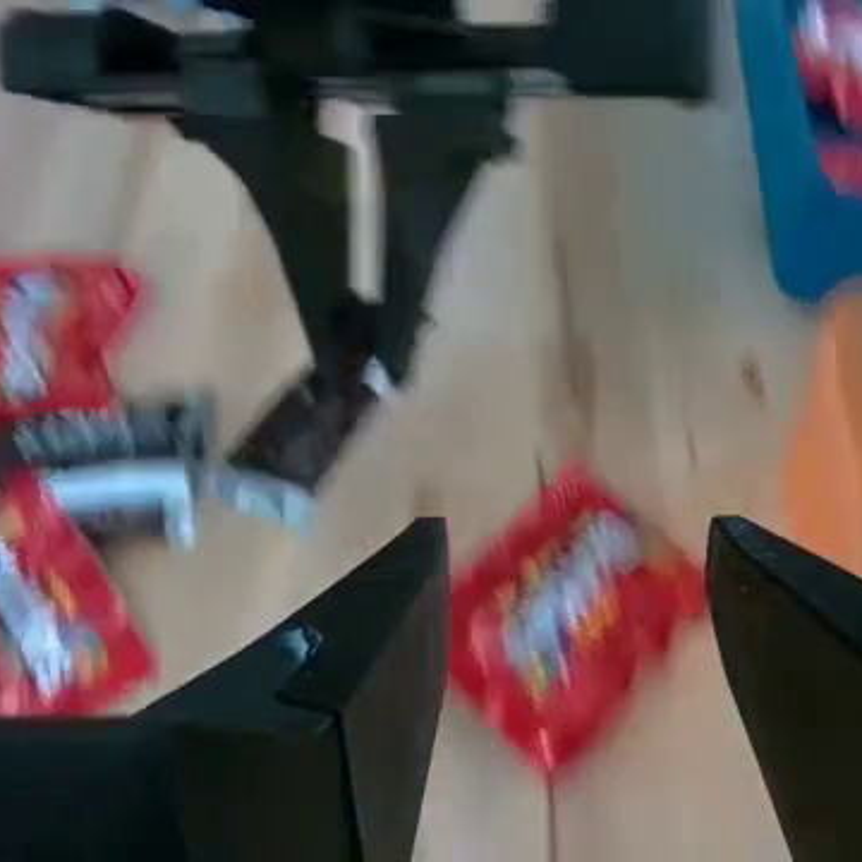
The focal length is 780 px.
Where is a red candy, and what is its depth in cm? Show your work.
Position in the image: (566, 597)
Endpoints: (482, 710), (643, 522)
Size in the image = sqrt((643 - 482)**2 + (710 - 522)**2) = 248 px
True size ~ 7.9 cm
Depth = focal length * true size / size in the image = 780 * 7.9 / 248 = 24.8 cm
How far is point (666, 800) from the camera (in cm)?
22.0
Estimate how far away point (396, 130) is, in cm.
19.0
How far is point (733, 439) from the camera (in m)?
0.283
